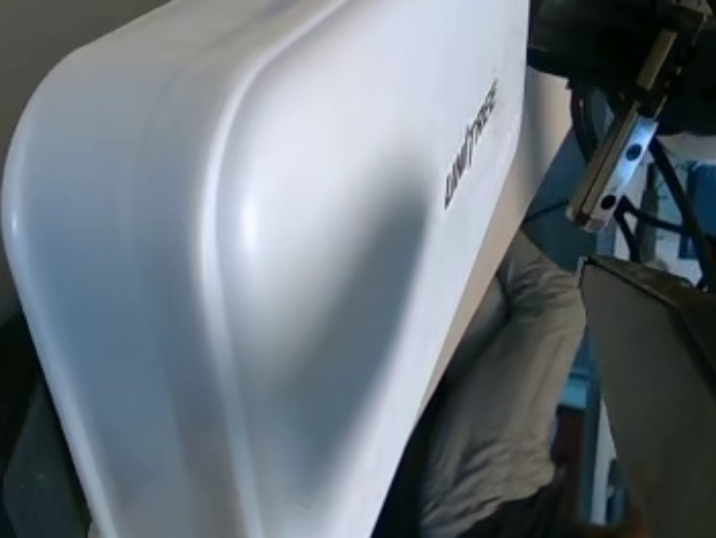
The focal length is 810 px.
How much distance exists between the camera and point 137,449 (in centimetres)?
8.9

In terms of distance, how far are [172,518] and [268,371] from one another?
0.078 ft

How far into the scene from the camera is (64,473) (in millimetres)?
93

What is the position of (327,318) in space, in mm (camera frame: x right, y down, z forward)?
(-4, 6, 105)

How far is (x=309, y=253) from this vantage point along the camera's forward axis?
9.4cm

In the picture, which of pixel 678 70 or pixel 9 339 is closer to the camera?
pixel 9 339

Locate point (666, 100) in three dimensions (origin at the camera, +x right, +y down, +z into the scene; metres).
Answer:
(0.112, -0.061, 0.302)

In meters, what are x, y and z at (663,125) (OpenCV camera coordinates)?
(0.115, -0.055, 0.314)

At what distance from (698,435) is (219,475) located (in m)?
0.051

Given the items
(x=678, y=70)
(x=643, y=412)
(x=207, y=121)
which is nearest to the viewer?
(x=207, y=121)

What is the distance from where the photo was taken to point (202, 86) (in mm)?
76

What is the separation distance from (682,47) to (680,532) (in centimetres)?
24.2

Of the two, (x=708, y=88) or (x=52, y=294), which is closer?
(x=52, y=294)

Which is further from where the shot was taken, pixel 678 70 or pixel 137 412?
pixel 678 70

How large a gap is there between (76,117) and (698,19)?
0.273m

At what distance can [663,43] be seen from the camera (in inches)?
11.54

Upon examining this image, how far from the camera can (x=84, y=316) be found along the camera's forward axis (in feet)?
0.264

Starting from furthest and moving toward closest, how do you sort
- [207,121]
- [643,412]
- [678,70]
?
1. [678,70]
2. [643,412]
3. [207,121]

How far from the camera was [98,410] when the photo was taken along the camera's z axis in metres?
0.087

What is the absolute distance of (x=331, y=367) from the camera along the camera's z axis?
10.9cm

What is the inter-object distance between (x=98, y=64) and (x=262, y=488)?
1.93 inches

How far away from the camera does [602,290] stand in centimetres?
12.0
